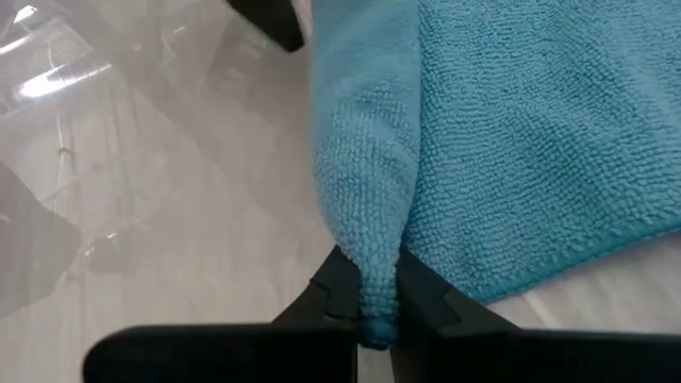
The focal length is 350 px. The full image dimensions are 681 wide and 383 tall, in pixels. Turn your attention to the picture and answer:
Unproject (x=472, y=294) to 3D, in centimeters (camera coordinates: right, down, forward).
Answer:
(4.1, 3.2, 10.7)

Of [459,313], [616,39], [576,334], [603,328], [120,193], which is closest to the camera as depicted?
[576,334]

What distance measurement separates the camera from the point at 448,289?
0.07 metres

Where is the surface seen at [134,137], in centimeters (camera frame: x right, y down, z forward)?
(-11.2, -3.0, 18.4)

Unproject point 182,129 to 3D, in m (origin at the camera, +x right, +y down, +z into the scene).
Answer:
(-0.083, -0.033, 0.176)

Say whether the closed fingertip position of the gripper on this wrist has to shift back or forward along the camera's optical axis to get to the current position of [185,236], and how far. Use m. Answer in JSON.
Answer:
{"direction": "forward", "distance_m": 0.039}

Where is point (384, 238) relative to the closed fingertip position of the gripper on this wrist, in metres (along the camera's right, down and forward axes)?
(0.001, -0.006, -0.015)

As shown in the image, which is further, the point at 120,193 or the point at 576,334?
the point at 120,193

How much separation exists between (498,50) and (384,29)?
0.162ft

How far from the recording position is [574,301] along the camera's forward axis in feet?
0.34

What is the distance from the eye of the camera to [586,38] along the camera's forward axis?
0.13 m

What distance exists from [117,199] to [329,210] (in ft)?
0.41

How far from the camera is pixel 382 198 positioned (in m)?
0.10

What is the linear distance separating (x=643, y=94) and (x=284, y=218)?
13.7 cm

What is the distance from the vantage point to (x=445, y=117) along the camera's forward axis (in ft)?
0.43

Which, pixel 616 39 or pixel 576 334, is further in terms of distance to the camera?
pixel 616 39

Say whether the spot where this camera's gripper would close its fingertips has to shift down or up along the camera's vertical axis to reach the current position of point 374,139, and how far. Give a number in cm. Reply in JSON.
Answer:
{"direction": "up", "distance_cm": 3.5}

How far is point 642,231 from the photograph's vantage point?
10.2 cm

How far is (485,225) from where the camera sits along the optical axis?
0.12 meters

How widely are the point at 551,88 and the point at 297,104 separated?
0.11m

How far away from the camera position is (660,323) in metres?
0.10

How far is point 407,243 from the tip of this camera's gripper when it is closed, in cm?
1.2

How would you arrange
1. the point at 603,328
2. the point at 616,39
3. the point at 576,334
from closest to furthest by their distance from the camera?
1. the point at 576,334
2. the point at 603,328
3. the point at 616,39

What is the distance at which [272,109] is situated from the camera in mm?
165

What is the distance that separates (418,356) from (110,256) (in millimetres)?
149

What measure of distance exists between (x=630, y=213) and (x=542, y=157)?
0.03m
